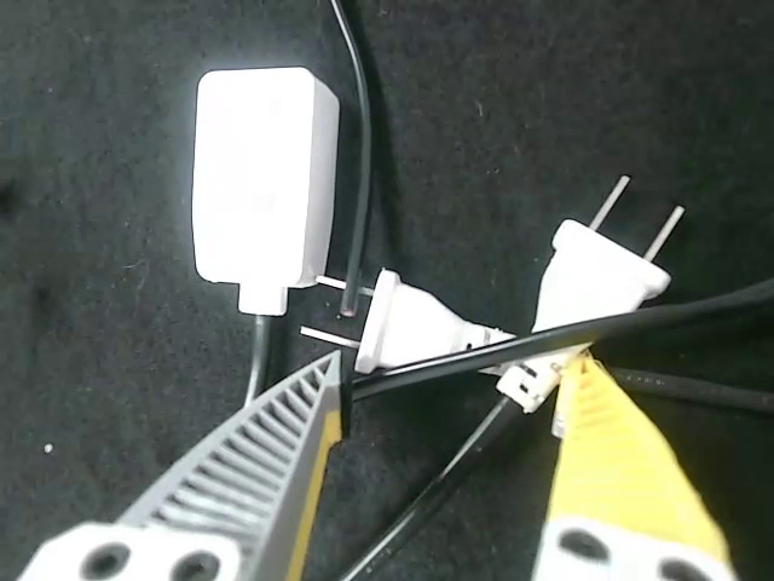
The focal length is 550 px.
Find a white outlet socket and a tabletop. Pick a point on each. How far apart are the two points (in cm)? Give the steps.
White outlet socket: pixel (264, 176), depth ≈ 12.6 cm
Tabletop: pixel (544, 96), depth ≈ 13.0 cm
Offset across the image ≈ 6.8 cm
Depth offset = 13.0 − 12.6 = 0.4 cm
Total distance = √(offset across the image² + depth offset²) = √(6.8² + 0.4²) = 6.8 cm
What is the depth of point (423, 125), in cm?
13.6
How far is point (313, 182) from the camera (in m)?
0.131
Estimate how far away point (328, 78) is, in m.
0.143
